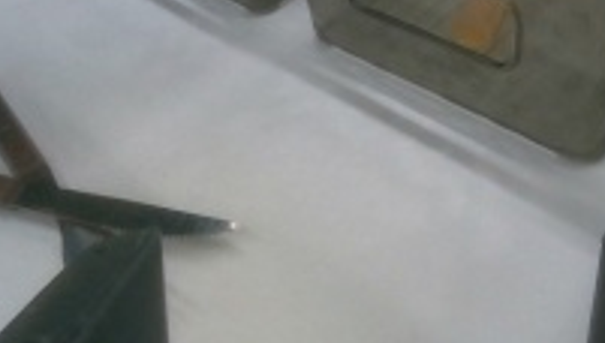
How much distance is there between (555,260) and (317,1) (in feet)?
0.515

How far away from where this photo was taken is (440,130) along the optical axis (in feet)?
0.881

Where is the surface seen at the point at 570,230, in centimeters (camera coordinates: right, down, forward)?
(9.3, 2.1, 22.4)

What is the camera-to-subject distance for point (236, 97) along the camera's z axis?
0.307m

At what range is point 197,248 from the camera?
25.2 cm

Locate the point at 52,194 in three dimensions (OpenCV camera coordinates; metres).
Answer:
(-0.106, 0.010, 0.280)

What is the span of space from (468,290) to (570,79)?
7.8 cm

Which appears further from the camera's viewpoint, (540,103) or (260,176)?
(260,176)

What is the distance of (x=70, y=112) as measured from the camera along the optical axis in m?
0.325

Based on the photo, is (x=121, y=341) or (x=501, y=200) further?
(x=501, y=200)

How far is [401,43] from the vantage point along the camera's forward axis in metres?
0.274

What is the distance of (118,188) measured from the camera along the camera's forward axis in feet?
0.928

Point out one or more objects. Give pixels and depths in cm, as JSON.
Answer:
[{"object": "crossed knife", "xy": [109, 212], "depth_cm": 26.6}]

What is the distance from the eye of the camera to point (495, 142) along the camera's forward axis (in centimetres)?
25.8

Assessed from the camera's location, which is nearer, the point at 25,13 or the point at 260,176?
the point at 260,176

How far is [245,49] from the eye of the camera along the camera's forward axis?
332 millimetres

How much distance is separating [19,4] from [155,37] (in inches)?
4.34

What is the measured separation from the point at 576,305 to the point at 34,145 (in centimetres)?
24.1
